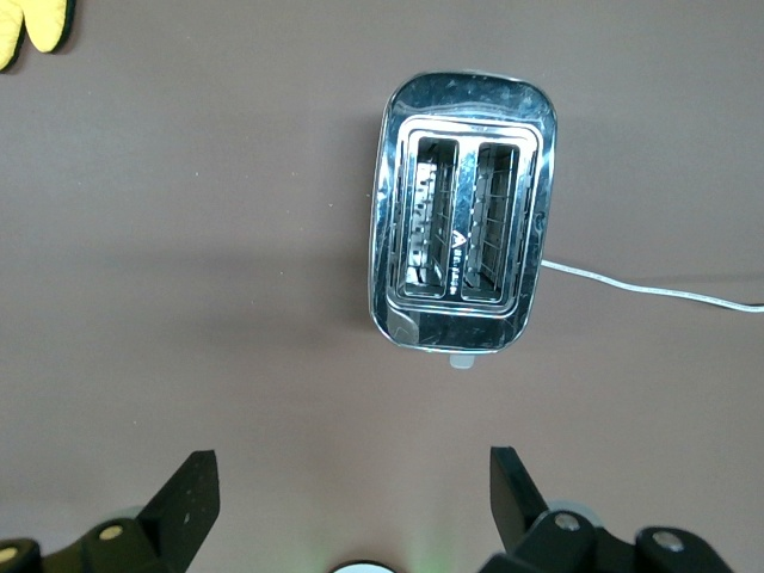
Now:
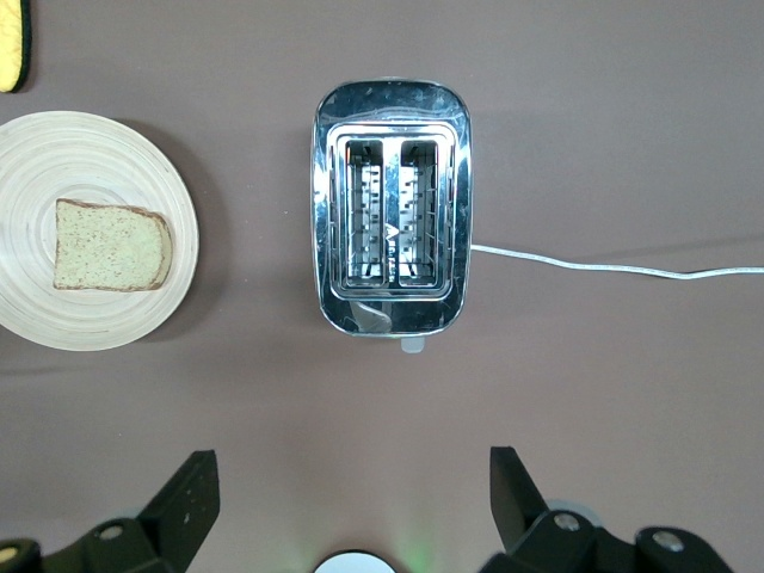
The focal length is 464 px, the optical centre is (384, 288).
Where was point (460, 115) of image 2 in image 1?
[547, 118]
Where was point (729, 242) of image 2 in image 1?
out of view
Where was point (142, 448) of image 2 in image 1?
[157, 438]
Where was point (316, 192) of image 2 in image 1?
[381, 190]
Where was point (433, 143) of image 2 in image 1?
[514, 147]
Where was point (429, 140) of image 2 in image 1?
[510, 143]
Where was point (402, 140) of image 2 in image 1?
[481, 140]
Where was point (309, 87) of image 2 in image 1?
[368, 73]
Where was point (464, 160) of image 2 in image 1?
[546, 168]
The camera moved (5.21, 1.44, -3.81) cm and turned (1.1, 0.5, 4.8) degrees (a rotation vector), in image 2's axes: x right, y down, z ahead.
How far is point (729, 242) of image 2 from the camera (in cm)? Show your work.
In image 1: out of view, so can't triangulate
Depth ≈ 63.4 cm
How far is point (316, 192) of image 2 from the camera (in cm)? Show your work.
In image 1: (381, 190)
Lens distortion: small
Corrected for the turn = (381, 190) rotated by (-1.1, -0.5, -4.8) degrees = (369, 200)
Disparity in x = 369 - 316 = 53 px
Pixels from centre = 369 - 384 = -15 px
Depth = (focal length * move right - pixels from centre * move ahead) / disparity = (464 * 5.21 - (-15) * (-3.81)) / 53 = (2417.44 - 57.15) / 53 = 2360.29 / 53 = 44.5 cm
